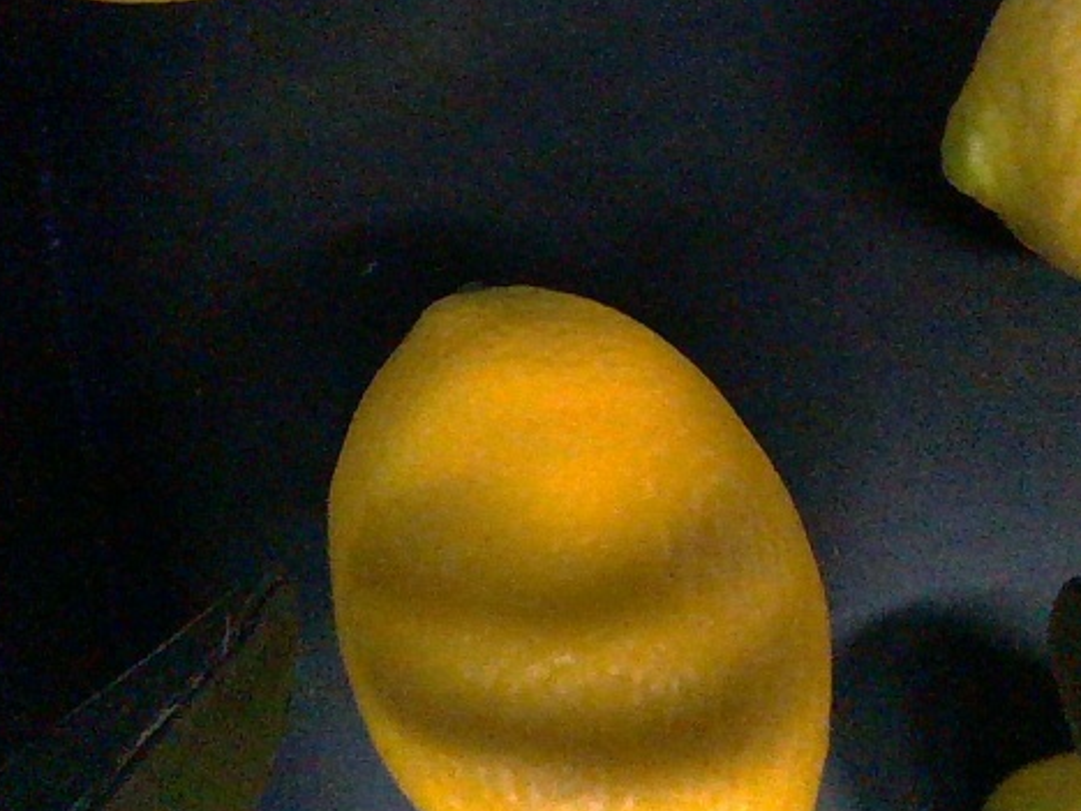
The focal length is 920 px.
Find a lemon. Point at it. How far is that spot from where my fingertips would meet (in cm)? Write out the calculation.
Where the fingertips would meet: pixel (668, 606), depth ≈ 10.0 cm
Lemon: pixel (576, 599), depth ≈ 10.0 cm
Ahead = object depth - fingertip depth = 10.0 - 10.0 = 0.0 cm
Right of the fingertips ≈ -1.0 cm
Down from the fingertips ≈ -0.1 cm
Distance = √(ahead² + right² + down²) = √(0.0² + (-1.0)² + (-0.1)²) = 1.0 cm
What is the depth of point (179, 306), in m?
0.162
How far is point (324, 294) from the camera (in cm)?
16.0
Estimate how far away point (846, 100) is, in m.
0.156
